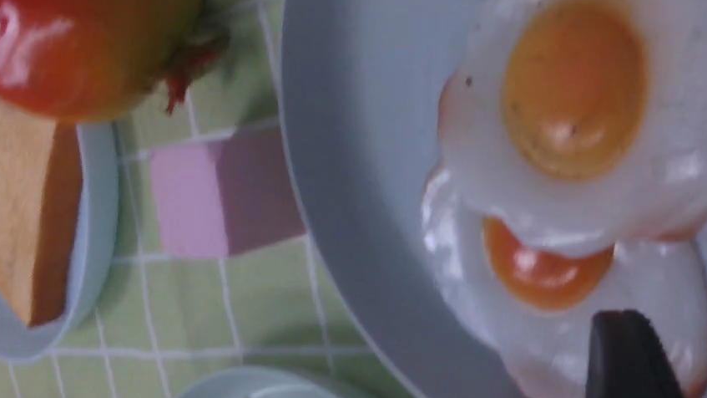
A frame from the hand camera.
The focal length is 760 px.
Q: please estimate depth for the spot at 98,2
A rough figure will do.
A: Close to 0.23 metres.
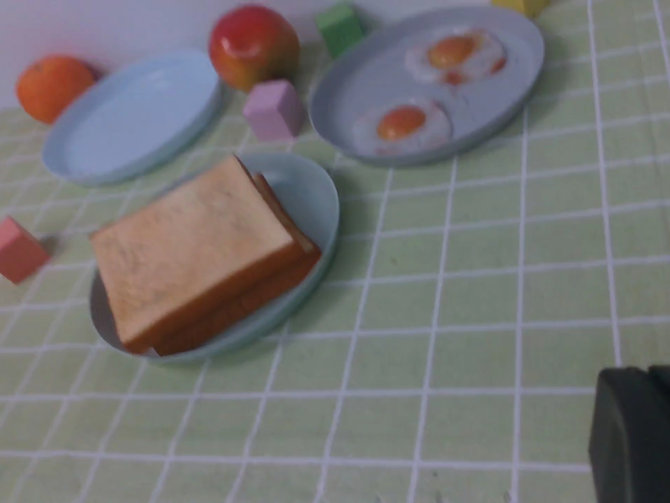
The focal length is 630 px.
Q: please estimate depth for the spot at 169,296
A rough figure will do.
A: Close to 0.39 metres.
